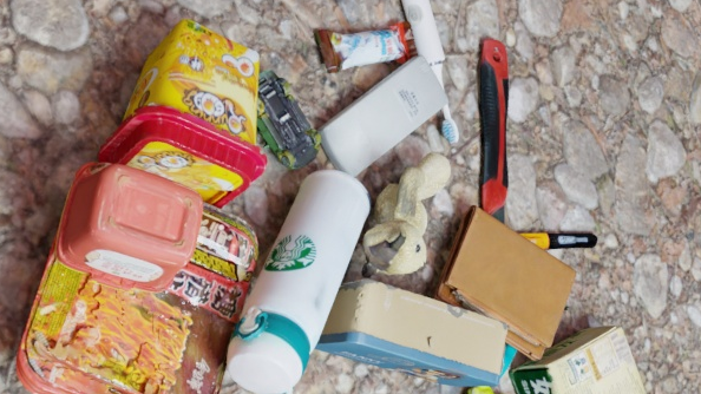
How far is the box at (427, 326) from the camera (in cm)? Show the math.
Opposite edges: (330, 310), (509, 364)
Actual span ≈ 16.8 cm
Span in the image = √((509 − 330)² + (364 − 310)²) = 187 px
Focal length ≈ 1080 px
Distance from the camera = focal length × actual span / span in the image = 1080 × 16.8 / 187 = 97.0 cm
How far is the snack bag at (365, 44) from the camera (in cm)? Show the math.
Opposite edges: (318, 52), (414, 43)
Actual span ≈ 9.1 cm
Span in the image = √((414 − 318)² + (52 − 43)²) = 96 px
Distance from the camera = focal length × actual span / span in the image = 1080 × 9.1 / 96 = 102.4 cm
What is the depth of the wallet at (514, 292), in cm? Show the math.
Opposite edges: (451, 251), (561, 321)
Actual span ≈ 12.7 cm
Span in the image = √((561 − 451)² + (321 − 251)²) = 130 px
Distance from the camera = focal length × actual span / span in the image = 1080 × 12.7 / 130 = 105.5 cm
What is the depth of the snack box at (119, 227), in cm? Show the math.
Opposite edges: (63, 210), (195, 248)
Actual span ≈ 9.8 cm
Span in the image = √((195 − 63)² + (248 − 210)²) = 137 px
Distance from the camera = focal length × actual span / span in the image = 1080 × 9.8 / 137 = 77.3 cm
